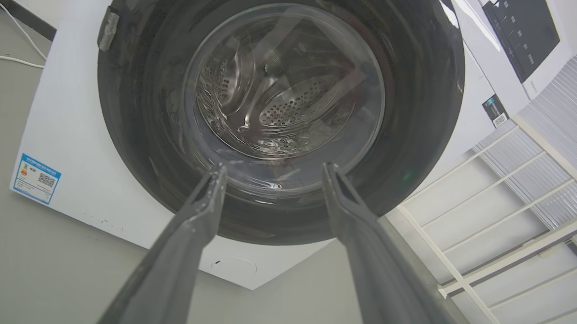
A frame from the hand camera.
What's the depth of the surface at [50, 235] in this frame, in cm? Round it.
47 centimetres
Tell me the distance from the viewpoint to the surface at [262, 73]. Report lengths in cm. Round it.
40 centimetres
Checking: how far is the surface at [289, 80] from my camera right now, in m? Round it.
0.40 metres
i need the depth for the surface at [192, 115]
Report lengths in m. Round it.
0.40 metres
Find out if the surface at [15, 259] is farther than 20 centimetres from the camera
yes
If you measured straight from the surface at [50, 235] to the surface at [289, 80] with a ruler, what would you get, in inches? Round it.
23 inches
